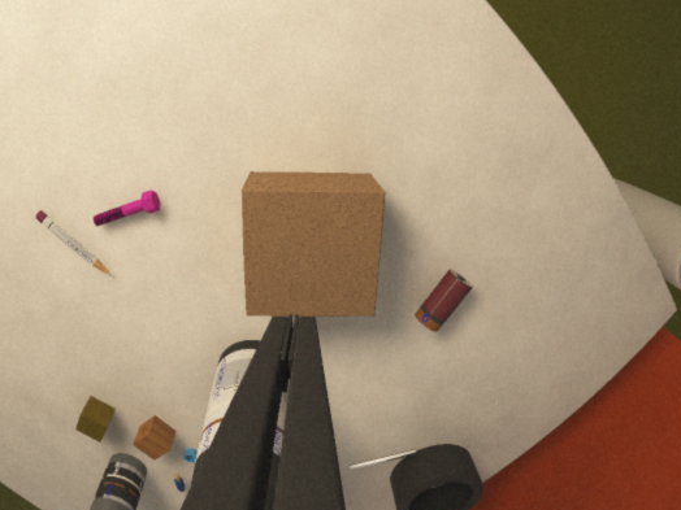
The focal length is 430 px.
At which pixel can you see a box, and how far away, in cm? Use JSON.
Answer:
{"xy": [311, 243], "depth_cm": 28.6}

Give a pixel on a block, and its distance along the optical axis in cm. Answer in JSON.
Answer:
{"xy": [155, 437], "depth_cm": 38.5}

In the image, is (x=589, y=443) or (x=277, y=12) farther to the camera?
(x=589, y=443)

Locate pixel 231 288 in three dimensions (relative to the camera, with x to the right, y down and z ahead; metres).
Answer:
(-0.091, 0.029, 0.358)

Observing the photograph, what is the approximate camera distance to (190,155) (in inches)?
12.23

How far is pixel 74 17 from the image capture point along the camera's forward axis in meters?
0.256

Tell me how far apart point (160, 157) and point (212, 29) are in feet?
0.349

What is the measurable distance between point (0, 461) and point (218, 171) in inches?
21.49

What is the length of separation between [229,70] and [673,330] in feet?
6.916

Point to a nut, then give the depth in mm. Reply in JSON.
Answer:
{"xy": [190, 456], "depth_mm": 434}

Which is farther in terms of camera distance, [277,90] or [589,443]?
[589,443]

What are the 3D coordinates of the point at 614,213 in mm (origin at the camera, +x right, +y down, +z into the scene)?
(270, -37, 368)

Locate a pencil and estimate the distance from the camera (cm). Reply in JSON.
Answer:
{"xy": [70, 242], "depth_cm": 31.8}

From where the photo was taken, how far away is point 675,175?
1.259 metres

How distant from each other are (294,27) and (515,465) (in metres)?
0.719

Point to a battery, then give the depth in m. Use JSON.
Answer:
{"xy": [443, 300], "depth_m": 0.354}

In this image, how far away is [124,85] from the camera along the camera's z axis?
28.3 centimetres

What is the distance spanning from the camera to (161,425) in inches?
15.97

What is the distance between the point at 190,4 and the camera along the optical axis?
266 mm

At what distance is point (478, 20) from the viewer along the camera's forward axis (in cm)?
29.0

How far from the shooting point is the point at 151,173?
1.025 feet

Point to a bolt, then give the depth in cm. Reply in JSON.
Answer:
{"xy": [130, 208], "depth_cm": 30.9}
